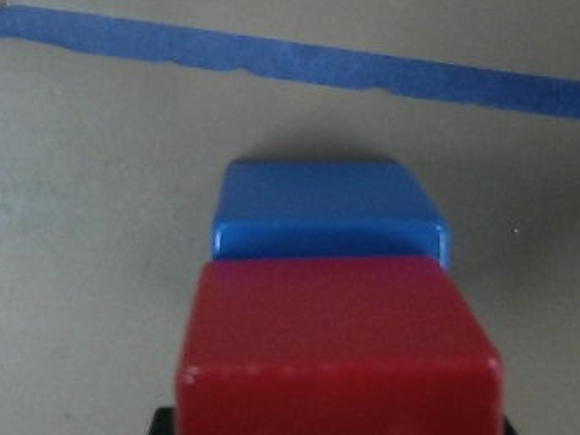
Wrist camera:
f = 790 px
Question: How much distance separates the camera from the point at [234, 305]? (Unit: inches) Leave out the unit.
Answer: 5.7

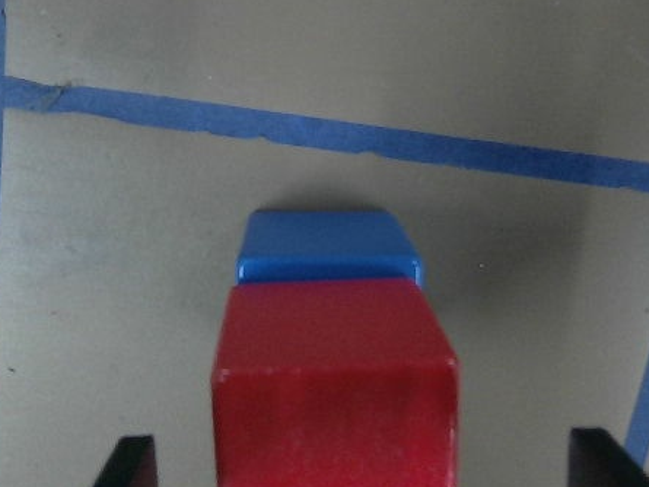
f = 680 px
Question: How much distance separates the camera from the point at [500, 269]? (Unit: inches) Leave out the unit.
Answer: 9.2

